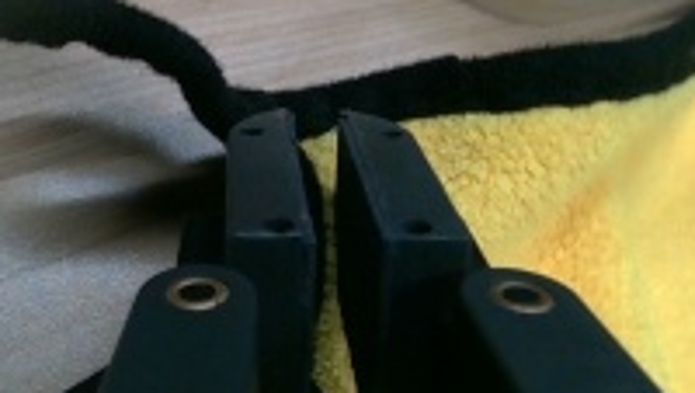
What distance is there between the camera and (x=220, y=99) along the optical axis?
10.8 cm

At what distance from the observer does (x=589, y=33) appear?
0.19 metres

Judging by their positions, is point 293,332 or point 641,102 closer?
point 293,332

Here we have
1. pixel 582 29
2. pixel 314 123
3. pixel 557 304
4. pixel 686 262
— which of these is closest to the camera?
pixel 557 304

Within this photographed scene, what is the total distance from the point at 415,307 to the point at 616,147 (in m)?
0.09

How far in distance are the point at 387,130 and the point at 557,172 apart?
0.05 m

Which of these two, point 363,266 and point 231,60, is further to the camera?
point 231,60

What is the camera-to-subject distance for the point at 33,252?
0.10 metres

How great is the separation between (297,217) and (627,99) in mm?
112

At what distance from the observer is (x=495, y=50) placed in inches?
6.82

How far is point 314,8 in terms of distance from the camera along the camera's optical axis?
0.504ft

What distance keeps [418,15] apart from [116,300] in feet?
0.31

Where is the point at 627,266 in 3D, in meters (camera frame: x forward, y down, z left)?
(0.142, 0.012, -0.048)

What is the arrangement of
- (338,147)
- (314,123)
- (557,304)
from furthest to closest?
(314,123) → (338,147) → (557,304)

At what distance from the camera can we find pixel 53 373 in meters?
0.10

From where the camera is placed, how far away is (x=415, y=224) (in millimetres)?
81

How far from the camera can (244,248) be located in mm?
77

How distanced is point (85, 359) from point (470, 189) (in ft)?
0.21

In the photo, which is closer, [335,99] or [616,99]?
[335,99]

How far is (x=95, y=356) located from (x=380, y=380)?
42 millimetres

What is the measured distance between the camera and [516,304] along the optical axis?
74mm

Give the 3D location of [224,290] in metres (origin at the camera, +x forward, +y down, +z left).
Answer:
(0.071, 0.009, 0.012)

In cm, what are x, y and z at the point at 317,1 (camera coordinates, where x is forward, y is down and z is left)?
(15.5, -4.0, 0.6)
